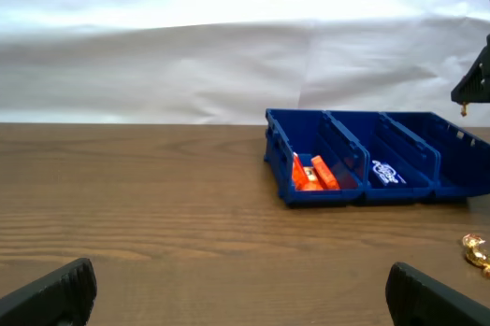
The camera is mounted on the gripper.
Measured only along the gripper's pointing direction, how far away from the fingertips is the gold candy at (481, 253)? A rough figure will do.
20 centimeters
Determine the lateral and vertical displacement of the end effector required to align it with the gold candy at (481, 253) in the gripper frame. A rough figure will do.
26 centimeters to the right, 16 centimeters down
